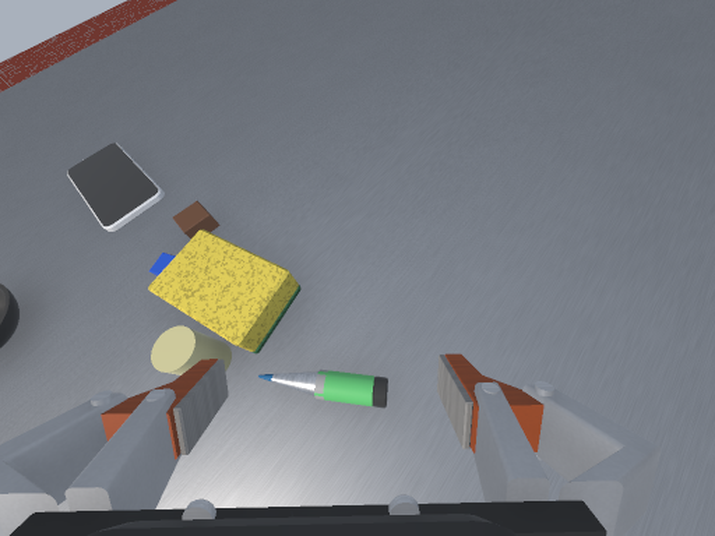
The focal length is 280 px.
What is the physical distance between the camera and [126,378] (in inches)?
8.44

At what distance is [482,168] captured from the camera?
10.64 inches

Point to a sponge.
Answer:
(228,289)

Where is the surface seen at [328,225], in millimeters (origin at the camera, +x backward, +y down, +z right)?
(-260, -40, -27)

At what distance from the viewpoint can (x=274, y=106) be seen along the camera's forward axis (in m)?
0.361

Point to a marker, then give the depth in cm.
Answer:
(337, 385), 17.6 cm

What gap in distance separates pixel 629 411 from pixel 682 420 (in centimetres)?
2.7

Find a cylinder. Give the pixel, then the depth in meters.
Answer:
[186,351], 0.172 meters

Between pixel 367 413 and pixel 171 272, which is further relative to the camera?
pixel 171 272

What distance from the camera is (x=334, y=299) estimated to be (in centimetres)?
22.5

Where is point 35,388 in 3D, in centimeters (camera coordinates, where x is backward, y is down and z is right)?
(-22.0, 9.6, -25.6)

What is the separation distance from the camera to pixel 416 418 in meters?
0.179

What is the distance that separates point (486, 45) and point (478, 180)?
0.245 meters

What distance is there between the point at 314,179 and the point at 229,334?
0.178 meters

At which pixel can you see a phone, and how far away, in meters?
[115,186], 0.312 meters

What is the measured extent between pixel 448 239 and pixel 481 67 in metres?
0.264

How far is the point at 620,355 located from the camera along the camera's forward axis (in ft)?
0.596

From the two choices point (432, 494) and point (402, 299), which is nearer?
point (432, 494)

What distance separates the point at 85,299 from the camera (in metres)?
0.254

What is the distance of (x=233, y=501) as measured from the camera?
17.0cm

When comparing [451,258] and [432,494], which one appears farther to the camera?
[451,258]

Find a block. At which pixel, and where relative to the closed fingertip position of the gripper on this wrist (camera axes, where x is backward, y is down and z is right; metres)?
(196, 219), offset (-0.156, -0.085, -0.141)
